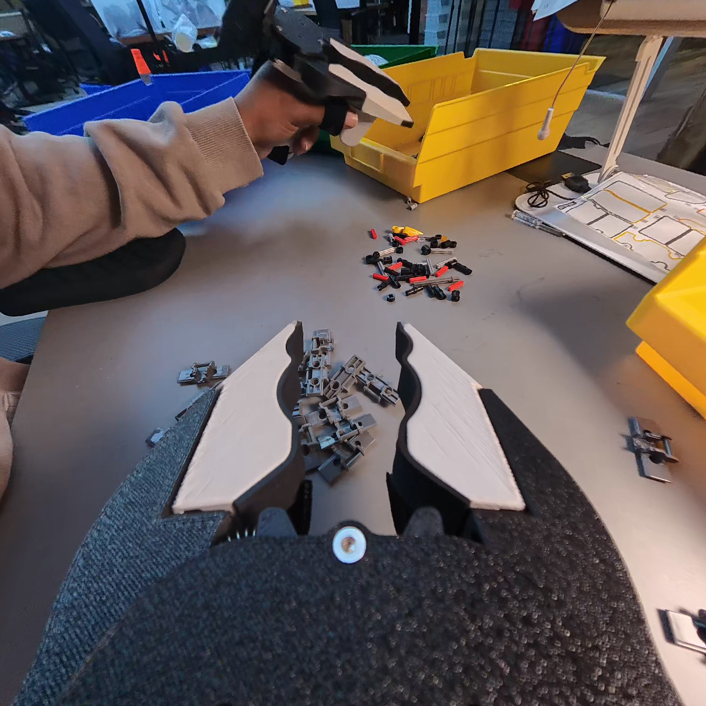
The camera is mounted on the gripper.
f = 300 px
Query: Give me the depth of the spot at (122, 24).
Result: 1.861 m
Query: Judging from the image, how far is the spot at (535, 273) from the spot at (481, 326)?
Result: 0.094 m
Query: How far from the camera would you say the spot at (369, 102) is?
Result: 0.295 m
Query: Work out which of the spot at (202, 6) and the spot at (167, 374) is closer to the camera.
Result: the spot at (167, 374)
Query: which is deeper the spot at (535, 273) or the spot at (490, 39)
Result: the spot at (490, 39)
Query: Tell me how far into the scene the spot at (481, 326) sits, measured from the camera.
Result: 0.241 m
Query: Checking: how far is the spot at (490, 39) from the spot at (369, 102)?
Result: 5.565 m
